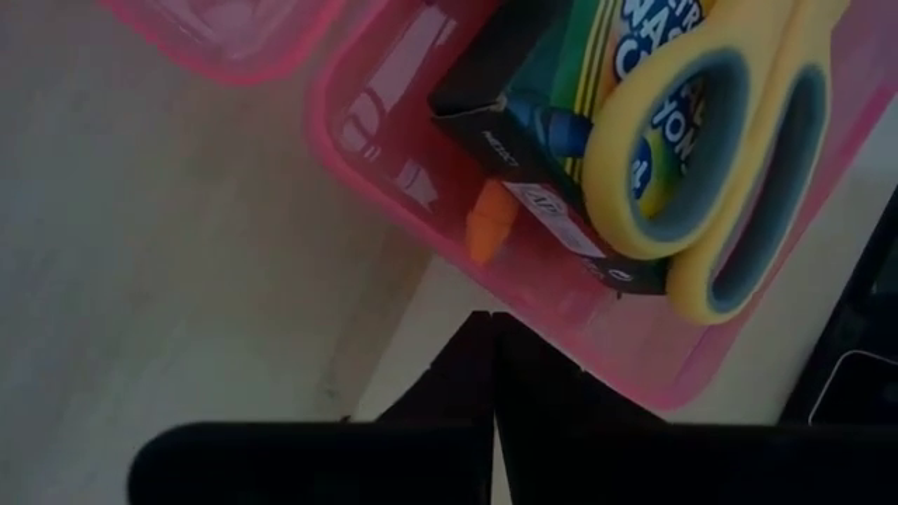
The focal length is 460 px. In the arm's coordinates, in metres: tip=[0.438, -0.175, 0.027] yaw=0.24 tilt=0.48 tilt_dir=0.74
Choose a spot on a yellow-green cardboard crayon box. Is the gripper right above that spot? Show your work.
Yellow-green cardboard crayon box: pixel (564, 73)
Spot straight below the gripper: (451, 313)
Error right in the image ≈ 0.005 m
Error up in the image ≈ 0.057 m
Image right, in the arm's axes = (cos(yaw), sin(yaw)) = (cos(0.24), sin(0.24)) = (0.971, 0.238)
Image up, in the arm's axes = (-sin(yaw), cos(yaw)) = (-0.238, 0.971)
Move = error right × image right + error up × image up = 0.005 × (0.971, 0.238) + 0.057 × (-0.238, 0.971) = (-0.009, 0.057) m
New position = tip + move = (0.438, -0.175) + (-0.009, 0.057) = (0.429, -0.118) m
Distance to move = √((-0.009)² + 0.057²) = 0.058 m
Lined up (within 0.02 m)? 0.058 ≥ 0.02, so no
